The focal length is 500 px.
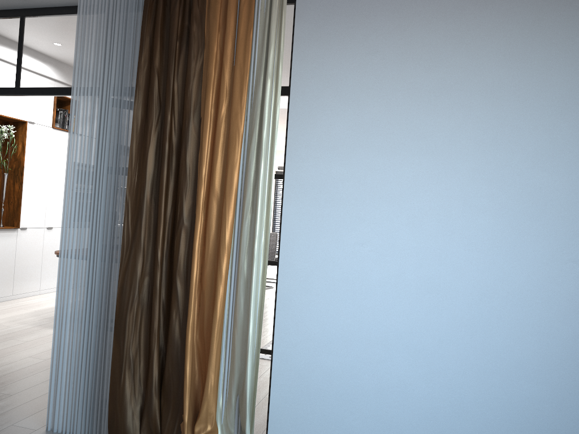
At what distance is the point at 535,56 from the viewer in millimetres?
2419

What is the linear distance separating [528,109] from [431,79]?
1.58 ft

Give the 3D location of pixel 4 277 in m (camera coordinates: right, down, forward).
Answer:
(-3.70, 0.95, 6.52)

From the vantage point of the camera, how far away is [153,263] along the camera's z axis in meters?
2.79

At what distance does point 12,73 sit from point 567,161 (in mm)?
3523

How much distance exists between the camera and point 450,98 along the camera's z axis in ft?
8.26

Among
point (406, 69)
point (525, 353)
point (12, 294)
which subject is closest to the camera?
point (525, 353)

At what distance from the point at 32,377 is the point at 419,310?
308cm

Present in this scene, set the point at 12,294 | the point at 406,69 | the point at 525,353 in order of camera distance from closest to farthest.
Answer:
the point at 525,353, the point at 406,69, the point at 12,294

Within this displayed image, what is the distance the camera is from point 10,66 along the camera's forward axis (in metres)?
3.52

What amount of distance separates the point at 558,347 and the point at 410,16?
177 cm

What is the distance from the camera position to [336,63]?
8.79 feet

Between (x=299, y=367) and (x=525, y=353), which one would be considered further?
(x=299, y=367)

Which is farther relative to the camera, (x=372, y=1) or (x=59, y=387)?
(x=59, y=387)

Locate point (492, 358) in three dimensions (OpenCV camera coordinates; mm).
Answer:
(984, 749, 2426)

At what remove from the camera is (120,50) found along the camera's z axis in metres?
3.00

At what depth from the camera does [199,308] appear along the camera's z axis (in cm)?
275

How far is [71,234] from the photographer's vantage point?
303cm

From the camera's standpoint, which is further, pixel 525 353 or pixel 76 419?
pixel 76 419

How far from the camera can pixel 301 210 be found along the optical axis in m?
2.70

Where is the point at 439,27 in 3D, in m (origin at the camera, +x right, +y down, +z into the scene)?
(0.76, -0.90, 2.54)

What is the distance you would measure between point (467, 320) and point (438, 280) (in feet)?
0.76

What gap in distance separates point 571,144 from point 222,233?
5.81 feet
